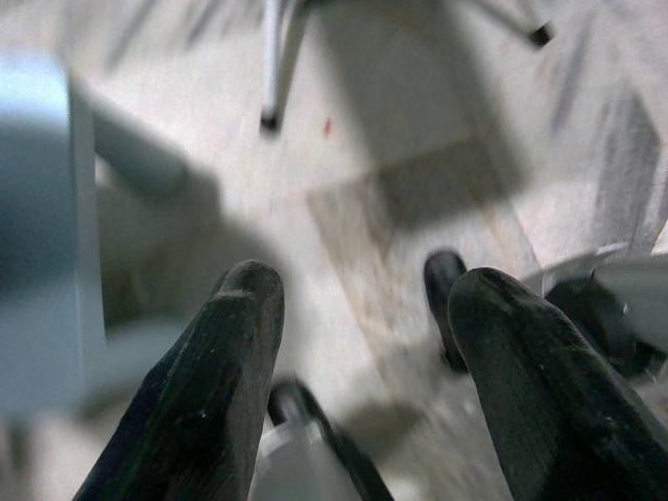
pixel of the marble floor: <419, 157>
